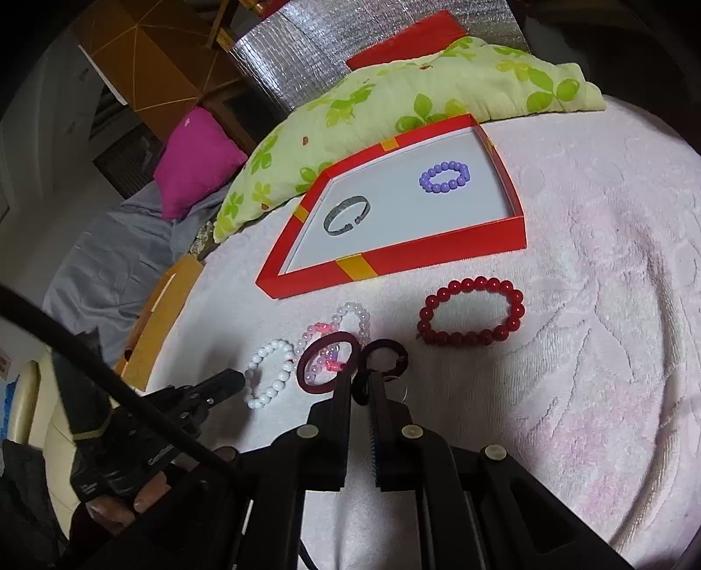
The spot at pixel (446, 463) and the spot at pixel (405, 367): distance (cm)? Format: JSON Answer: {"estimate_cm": 10.4}
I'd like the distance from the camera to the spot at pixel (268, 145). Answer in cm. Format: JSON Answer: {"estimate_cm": 49.8}
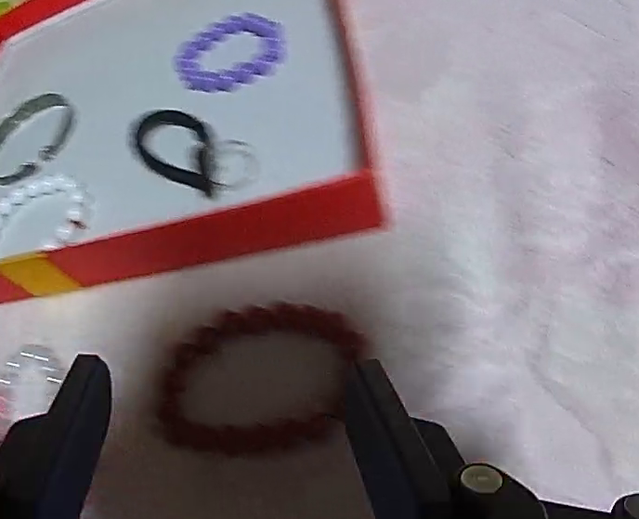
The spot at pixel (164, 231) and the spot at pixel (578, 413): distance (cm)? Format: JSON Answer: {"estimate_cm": 14.7}
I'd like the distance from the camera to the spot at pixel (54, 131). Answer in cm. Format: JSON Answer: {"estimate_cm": 28.5}
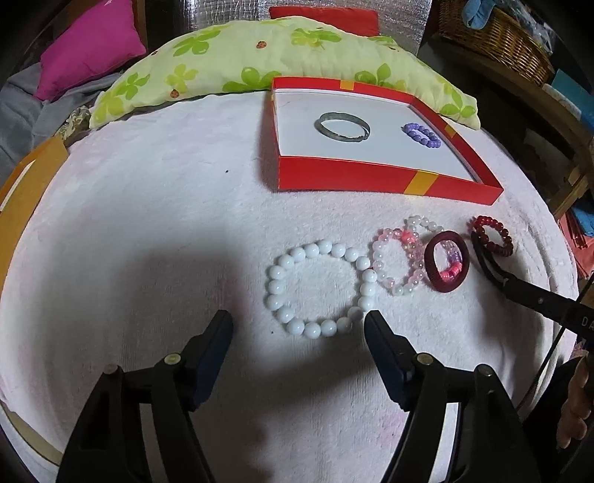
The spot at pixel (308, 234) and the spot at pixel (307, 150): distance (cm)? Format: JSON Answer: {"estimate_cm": 10.0}
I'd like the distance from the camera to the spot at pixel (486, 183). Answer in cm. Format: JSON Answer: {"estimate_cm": 20.8}
